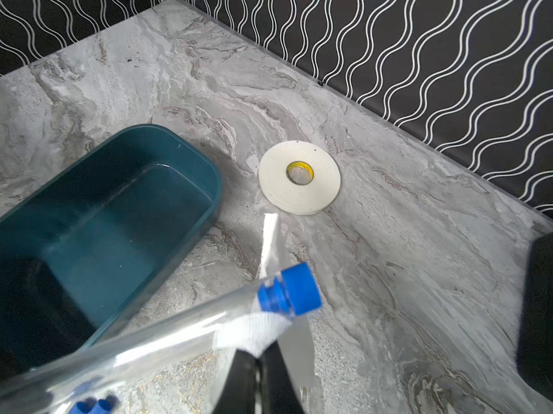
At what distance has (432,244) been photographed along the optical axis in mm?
335

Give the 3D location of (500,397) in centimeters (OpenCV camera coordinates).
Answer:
(23.3, 18.7, 26.6)

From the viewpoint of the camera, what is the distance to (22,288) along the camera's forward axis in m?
0.237

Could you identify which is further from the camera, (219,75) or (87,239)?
(219,75)

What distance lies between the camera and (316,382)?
24.9 cm

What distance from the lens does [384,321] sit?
0.931 feet

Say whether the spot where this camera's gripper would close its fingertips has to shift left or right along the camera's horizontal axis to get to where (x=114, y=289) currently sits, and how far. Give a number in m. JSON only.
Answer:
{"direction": "left", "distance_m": 0.183}

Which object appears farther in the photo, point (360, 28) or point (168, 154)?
point (360, 28)

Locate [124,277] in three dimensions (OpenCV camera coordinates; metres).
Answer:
(-0.183, 0.079, 0.265)

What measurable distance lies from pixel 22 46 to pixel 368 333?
0.776m

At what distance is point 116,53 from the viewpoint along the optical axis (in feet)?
1.447

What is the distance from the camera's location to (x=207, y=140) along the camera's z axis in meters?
0.372

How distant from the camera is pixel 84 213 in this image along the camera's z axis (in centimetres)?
28.4

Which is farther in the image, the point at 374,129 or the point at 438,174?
the point at 374,129

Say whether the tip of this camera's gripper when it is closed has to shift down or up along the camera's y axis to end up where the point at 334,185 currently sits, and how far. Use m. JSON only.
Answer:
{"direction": "up", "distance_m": 0.079}

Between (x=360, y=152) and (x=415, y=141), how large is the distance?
0.110m

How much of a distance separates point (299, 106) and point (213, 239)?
0.907ft

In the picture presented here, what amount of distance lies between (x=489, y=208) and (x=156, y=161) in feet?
1.643

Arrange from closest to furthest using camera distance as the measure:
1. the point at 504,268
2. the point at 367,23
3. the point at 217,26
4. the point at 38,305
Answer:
the point at 38,305 → the point at 504,268 → the point at 367,23 → the point at 217,26

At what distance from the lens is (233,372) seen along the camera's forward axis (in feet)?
0.221

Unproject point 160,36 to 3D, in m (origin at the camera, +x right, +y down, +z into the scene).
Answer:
(-0.253, -0.346, 0.480)

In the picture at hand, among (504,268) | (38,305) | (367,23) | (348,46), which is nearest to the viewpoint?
(38,305)

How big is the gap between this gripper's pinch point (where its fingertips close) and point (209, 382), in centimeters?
19.4

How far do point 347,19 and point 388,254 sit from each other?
0.367 meters

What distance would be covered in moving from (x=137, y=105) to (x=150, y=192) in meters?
0.179

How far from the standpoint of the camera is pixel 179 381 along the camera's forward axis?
23.3 centimetres

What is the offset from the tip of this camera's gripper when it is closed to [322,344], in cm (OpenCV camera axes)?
(5.7, 9.3, 16.9)
